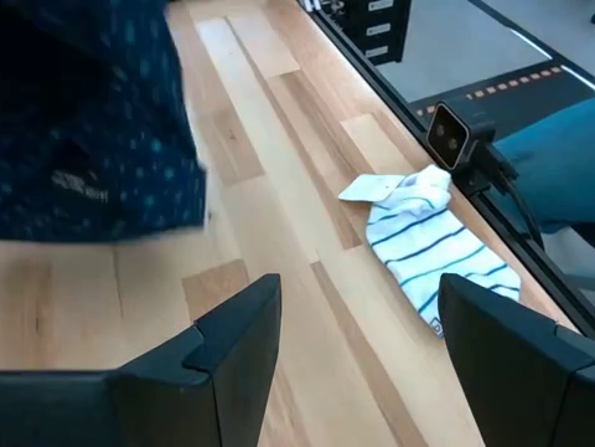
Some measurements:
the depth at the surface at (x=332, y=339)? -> 252 millimetres.
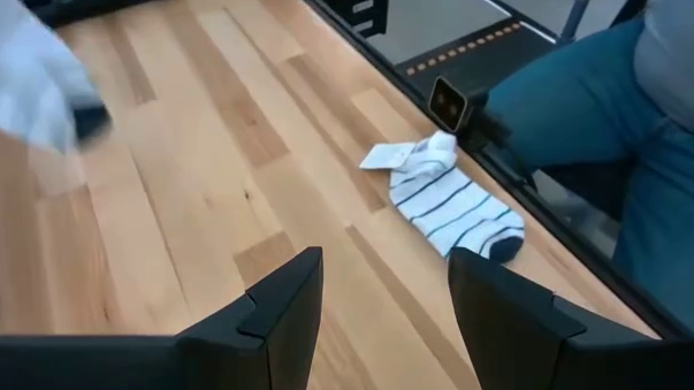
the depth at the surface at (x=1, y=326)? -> 265 millimetres.
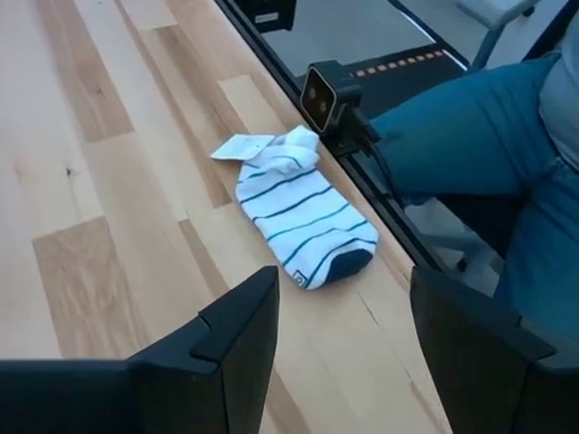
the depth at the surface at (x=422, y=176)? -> 753 millimetres.
